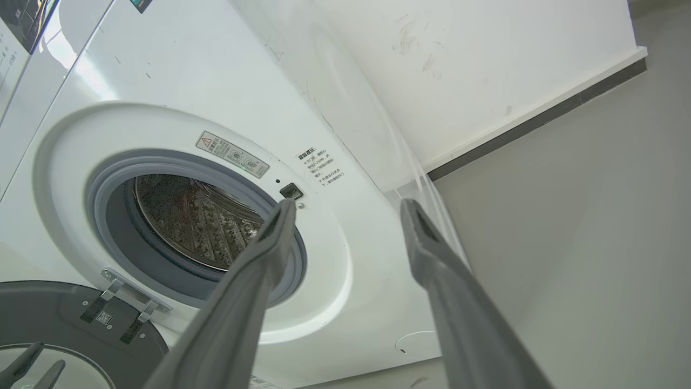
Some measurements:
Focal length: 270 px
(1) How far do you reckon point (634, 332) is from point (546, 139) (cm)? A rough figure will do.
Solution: About 56 centimetres
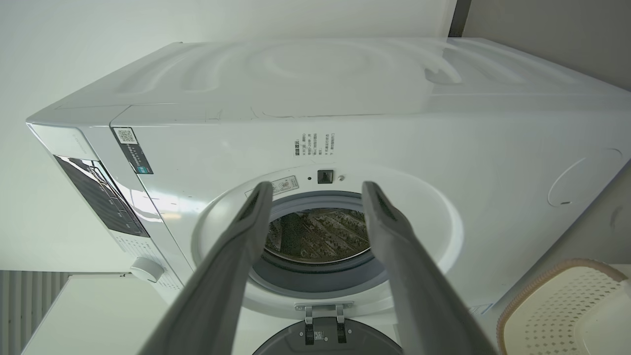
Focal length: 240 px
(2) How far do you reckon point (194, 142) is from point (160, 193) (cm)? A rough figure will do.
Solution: About 10 centimetres
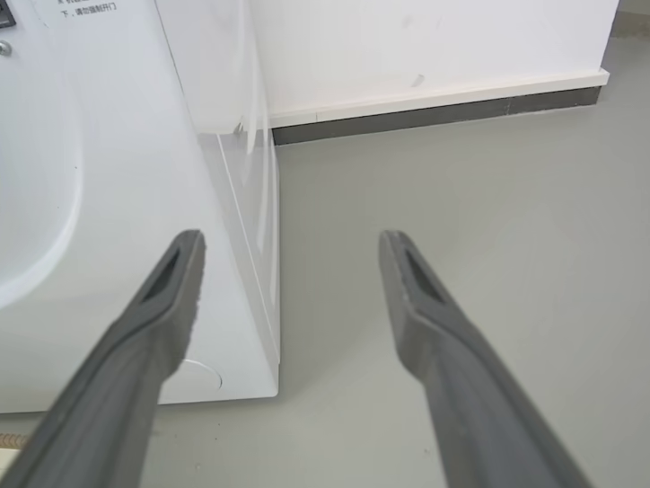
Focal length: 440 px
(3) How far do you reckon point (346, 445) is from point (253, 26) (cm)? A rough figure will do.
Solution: About 67 centimetres
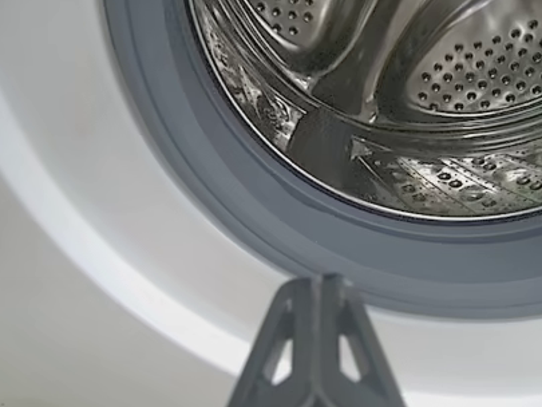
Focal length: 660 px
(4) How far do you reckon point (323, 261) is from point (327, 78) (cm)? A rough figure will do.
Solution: About 40 centimetres
